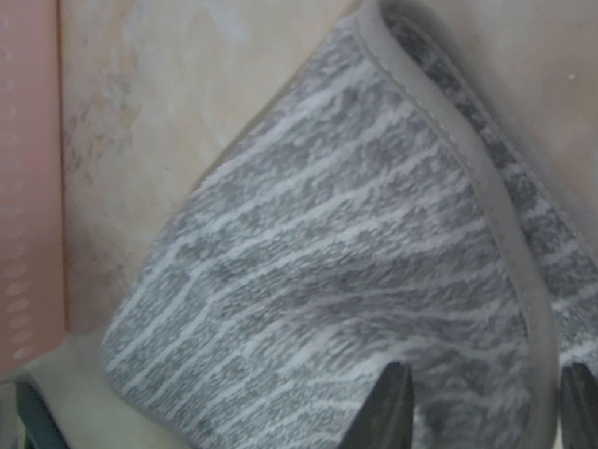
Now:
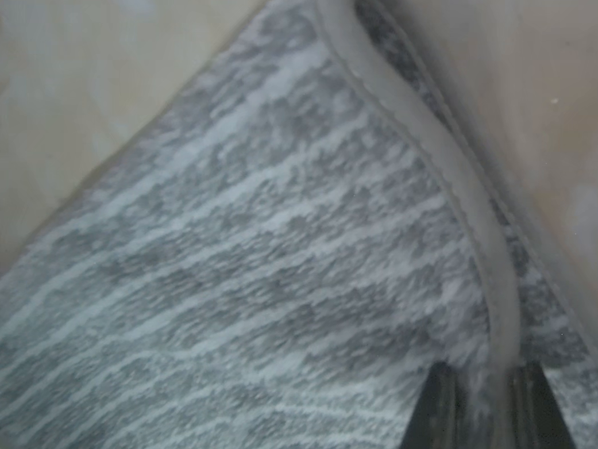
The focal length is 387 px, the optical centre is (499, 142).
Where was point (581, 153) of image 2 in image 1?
out of view
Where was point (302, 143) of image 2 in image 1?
[365, 129]
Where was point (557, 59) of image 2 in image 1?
[571, 41]
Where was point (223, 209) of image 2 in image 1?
[304, 190]
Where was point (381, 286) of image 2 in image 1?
[433, 251]
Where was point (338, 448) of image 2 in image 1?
hidden
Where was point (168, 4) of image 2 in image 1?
[260, 33]
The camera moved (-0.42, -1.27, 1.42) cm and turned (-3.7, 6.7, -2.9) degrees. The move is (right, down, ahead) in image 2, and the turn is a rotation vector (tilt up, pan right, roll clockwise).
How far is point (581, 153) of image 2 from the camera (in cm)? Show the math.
Same point in image 1: out of view, so can't triangulate
Depth ≈ 8.6 cm
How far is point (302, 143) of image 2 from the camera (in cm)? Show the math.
Same point in image 1: (365, 129)
Lens distortion: small
Without the rotation = (365, 129) rotated by (3.7, -6.7, 2.9) degrees = (313, 94)
Shift in y = 94 - 143 = -49 px
Pixels from centre = 94 - 142 = -48 px
Depth = (focal length × move down - pixels from centre × move ahead) / shift = (387 × (-1.27) - (-48) × 1.42) / (-49) = (-491.49 - (-68.16)) / (-49) = -423.33 / (-49) = 8.6 cm
